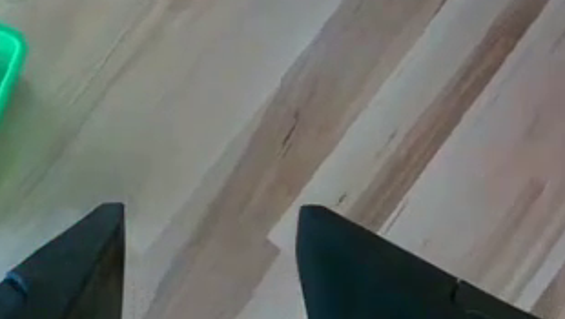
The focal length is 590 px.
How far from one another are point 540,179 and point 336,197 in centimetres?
10.9

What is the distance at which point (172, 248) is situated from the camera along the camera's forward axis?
0.979 ft

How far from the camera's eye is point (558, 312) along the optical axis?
0.341 metres

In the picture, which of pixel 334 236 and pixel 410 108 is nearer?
pixel 334 236

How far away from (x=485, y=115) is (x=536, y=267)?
0.272 ft

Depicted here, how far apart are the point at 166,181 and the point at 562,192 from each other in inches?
8.19

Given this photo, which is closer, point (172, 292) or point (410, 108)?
point (172, 292)

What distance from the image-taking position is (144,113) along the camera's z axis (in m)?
0.296

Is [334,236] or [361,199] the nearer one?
[334,236]

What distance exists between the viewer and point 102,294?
80mm

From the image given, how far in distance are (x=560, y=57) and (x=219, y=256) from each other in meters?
0.211

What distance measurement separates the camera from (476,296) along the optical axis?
0.078 metres

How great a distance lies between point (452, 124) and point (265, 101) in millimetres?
100

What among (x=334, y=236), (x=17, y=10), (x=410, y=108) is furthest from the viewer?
(x=410, y=108)

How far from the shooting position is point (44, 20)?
0.286 metres

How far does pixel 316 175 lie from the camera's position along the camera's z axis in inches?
12.40

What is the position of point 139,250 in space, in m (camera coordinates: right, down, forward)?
(-0.073, 0.046, 0.295)

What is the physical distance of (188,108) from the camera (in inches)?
11.86

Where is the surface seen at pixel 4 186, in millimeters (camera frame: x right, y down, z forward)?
(-140, 14, 280)

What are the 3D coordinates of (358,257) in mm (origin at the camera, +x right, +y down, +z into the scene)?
(10, 14, 86)

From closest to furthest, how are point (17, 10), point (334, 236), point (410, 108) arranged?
1. point (334, 236)
2. point (17, 10)
3. point (410, 108)

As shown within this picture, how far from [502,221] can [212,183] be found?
15.3 centimetres

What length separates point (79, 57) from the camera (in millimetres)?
289
